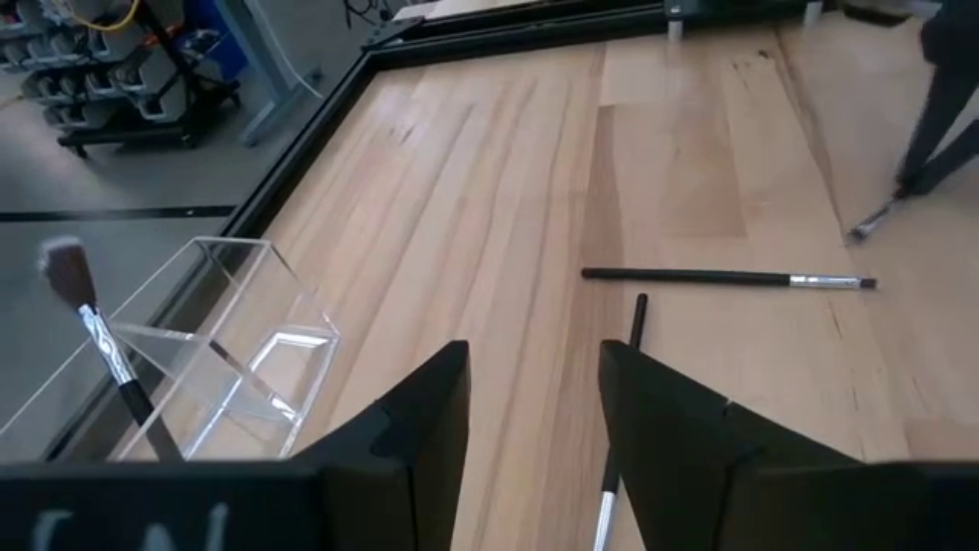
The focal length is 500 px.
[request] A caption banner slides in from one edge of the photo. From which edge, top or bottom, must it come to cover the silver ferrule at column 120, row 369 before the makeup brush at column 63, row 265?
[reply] bottom
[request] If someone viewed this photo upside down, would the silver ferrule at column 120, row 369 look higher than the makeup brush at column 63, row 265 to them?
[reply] yes
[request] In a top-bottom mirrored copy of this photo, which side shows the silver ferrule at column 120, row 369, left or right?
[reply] left
